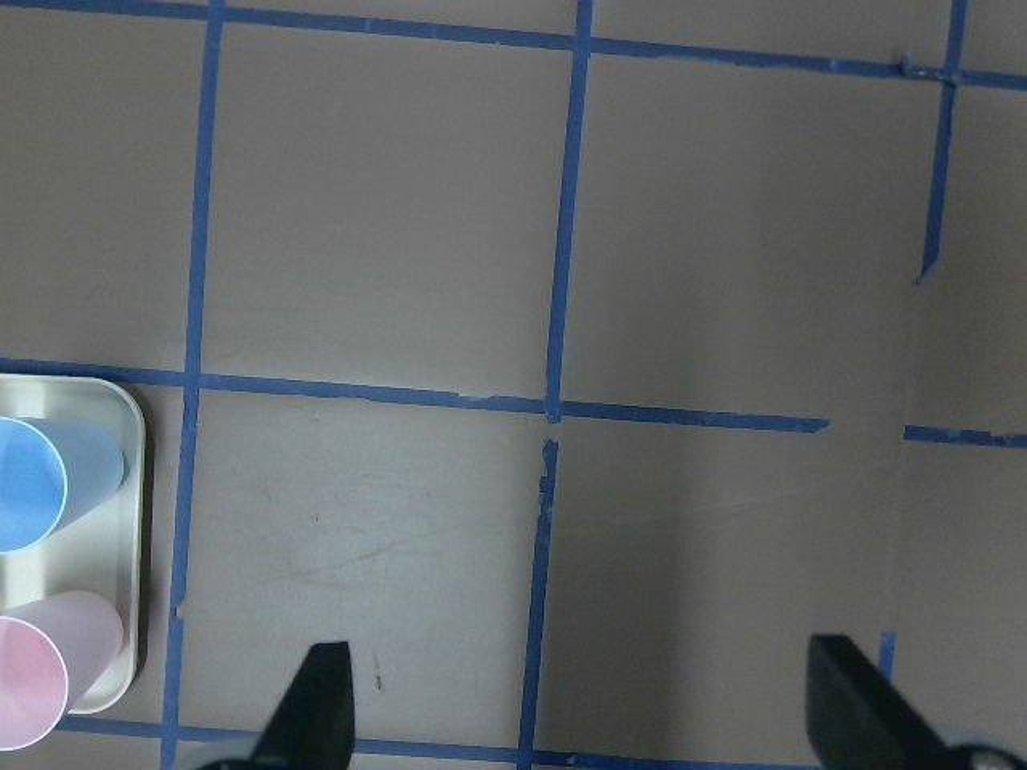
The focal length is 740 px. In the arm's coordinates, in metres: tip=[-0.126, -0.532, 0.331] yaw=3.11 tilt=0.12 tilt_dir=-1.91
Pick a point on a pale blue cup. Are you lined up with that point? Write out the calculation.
Pale blue cup: pixel (61, 466)
Spot straight below the gripper: (523, 473)
Gap right in the picture ≈ -0.258 m
Gap up in the picture ≈ 0.019 m
Picture right, in the arm's axes = (cos(yaw), sin(yaw)) = (cos(3.11), sin(3.11)) = (-1.000, 0.032)
Picture up, in the arm's axes = (-sin(yaw), cos(yaw)) = (-0.032, -1.000)
Move = gap right × picture right + gap up × picture up = -0.258 × (-1.000, 0.032) + 0.019 × (-0.032, -1.000) = (0.257, -0.027) m
New position = tip + move = (-0.126, -0.532) + (0.257, -0.027) = (0.131, -0.559) m
Distance to move = √(0.257² + (-0.027)²) = 0.258 m
Lined up (within 0.02 m)? 0.258 ≥ 0.02, so no
